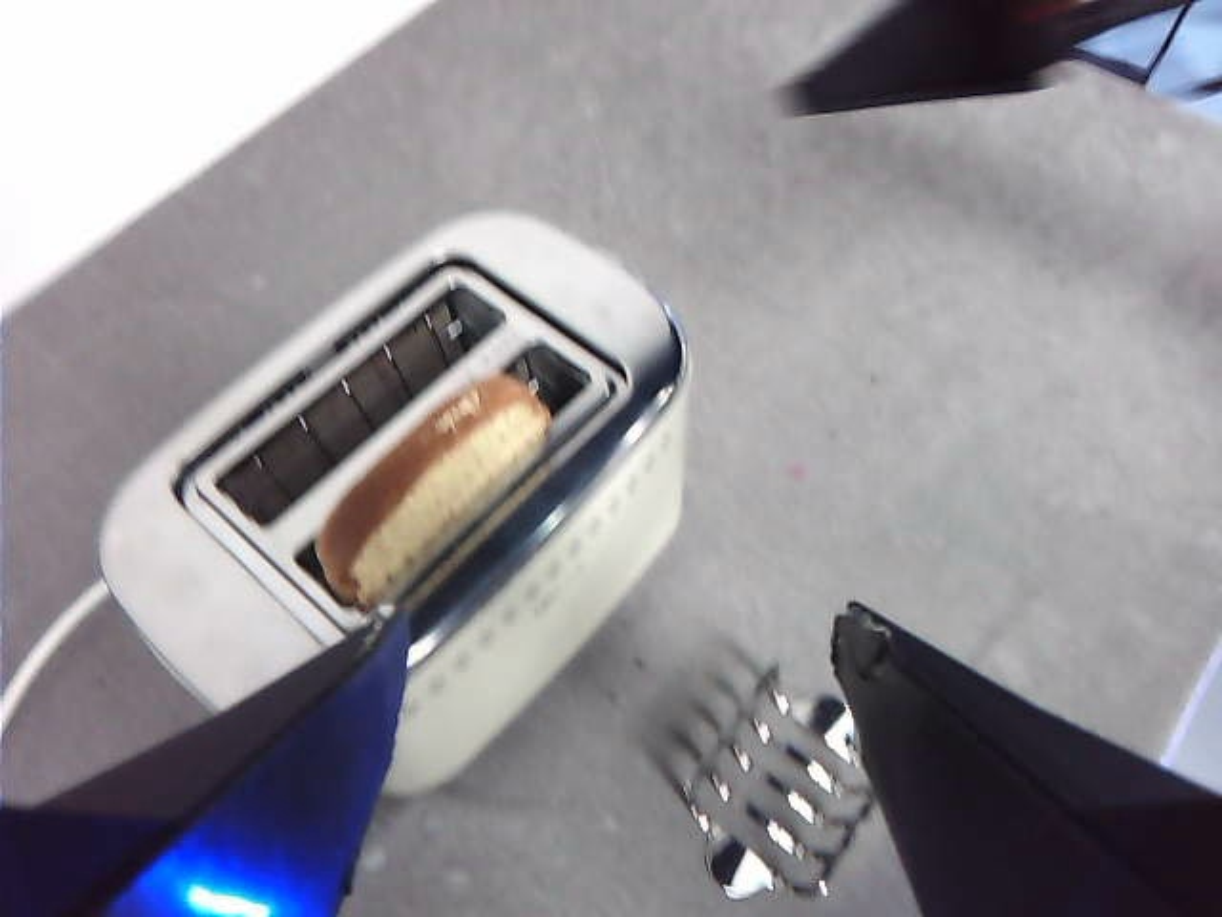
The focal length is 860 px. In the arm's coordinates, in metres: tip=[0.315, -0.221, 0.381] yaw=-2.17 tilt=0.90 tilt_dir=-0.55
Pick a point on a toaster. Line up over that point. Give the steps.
Toaster: pixel (554, 554)
Spot straight below the gripper: (677, 880)
Gap right in the image ~ -0.044 m
Gap up in the image ~ 0.108 m
Image right, in the arm's axes = (cos(yaw), sin(yaw)) = (cos(-2.17), sin(-2.17)) = (-0.564, -0.826)
Image up, in the arm's axes = (-sin(yaw), cos(yaw)) = (0.826, -0.564)
Move = gap right * image right + gap up * image up = -0.044 * (-0.564, -0.826) + 0.108 * (0.826, -0.564) = (0.114, -0.025) m
New position = tip + move = (0.315, -0.221) + (0.114, -0.025) = (0.429, -0.246) m
Length of the move = sqrt(0.114**2 + (-0.025)**2) = 0.117 m
Lined up before moving (within 0.02 m)? 0.117 >= 0.02, so no
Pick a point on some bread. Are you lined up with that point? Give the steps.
Bread: pixel (436, 488)
Spot straight below the gripper: (677, 880)
Gap right in the image ~ -0.083 m
Gap up in the image ~ 0.116 m
Image right, in the arm's axes = (cos(yaw), sin(yaw)) = (cos(-2.17), sin(-2.17)) = (-0.564, -0.826)
Image up, in the arm's axes = (-sin(yaw), cos(yaw)) = (0.826, -0.564)
Move = gap right * image right + gap up * image up = -0.083 * (-0.564, -0.826) + 0.116 * (0.826, -0.564) = (0.143, 0.003) m
New position = tip + move = (0.315, -0.221) + (0.143, 0.003) = (0.458, -0.218) m
Length of the move = sqrt(0.143**2 + 0.003**2) = 0.143 m
Lined up (within 0.02 m)? 0.143 >= 0.02, so no
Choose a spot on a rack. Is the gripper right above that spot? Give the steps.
Rack: pixel (774, 803)
Spot straight below the gripper: (677, 880)
Gap right in the image ~ 0.053 m
Gap up in the image ~ 0.036 m
Image right, in the arm's axes = (cos(yaw), sin(yaw)) = (cos(-2.17), sin(-2.17)) = (-0.564, -0.826)
Image up, in the arm's axes = (-sin(yaw), cos(yaw)) = (0.826, -0.564)
Move = gap right * image right + gap up * image up = 0.053 * (-0.564, -0.826) + 0.036 * (0.826, -0.564) = (0.000, -0.064) m
New position = tip + move = (0.315, -0.221) + (0.000, -0.064) = (0.315, -0.285) m
Length of the move = sqrt(0.000**2 + (-0.064)**2) = 0.064 m
Lined up (within 0.02 m)? 0.064 >= 0.02, so no
